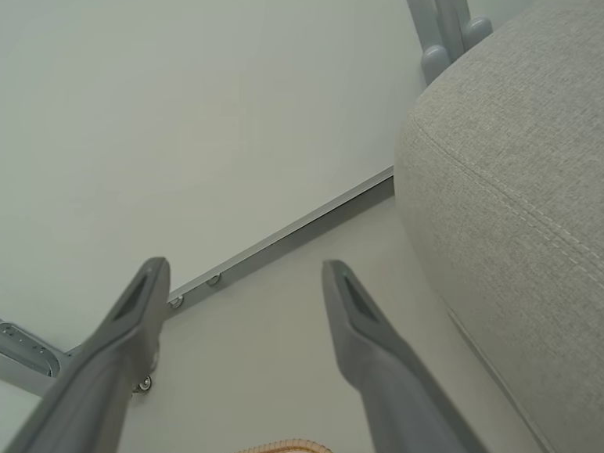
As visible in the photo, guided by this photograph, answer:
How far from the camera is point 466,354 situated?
53.4 centimetres

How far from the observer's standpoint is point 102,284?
72.5 cm

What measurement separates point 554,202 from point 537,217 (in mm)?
12

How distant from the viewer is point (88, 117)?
537 mm

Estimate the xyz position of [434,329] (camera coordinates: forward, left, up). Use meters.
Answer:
(0.573, -0.183, -0.145)

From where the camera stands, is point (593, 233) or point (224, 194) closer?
point (593, 233)

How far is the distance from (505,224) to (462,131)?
8.6 centimetres

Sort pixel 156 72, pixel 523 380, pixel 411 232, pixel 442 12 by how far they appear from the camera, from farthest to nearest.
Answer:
pixel 442 12 → pixel 156 72 → pixel 411 232 → pixel 523 380

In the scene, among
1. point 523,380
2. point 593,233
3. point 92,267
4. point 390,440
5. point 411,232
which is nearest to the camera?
point 390,440

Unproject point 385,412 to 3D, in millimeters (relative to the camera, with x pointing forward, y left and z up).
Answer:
(72, -15, -34)

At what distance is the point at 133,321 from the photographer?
0.08 meters

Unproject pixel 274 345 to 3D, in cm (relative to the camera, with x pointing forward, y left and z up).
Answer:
(67.3, 4.9, -21.0)

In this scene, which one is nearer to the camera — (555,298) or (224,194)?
(555,298)

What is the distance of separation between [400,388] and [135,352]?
53 millimetres

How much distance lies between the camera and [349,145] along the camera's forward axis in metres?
0.68

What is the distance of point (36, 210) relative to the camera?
1.957 feet

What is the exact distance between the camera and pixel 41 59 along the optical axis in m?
0.47

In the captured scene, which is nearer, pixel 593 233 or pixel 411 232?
pixel 593 233

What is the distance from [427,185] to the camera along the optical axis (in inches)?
13.38

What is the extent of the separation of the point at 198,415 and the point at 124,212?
15.10 inches

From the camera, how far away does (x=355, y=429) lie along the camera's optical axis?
524 millimetres

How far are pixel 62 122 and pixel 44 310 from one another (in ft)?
1.42

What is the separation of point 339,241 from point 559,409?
534 mm
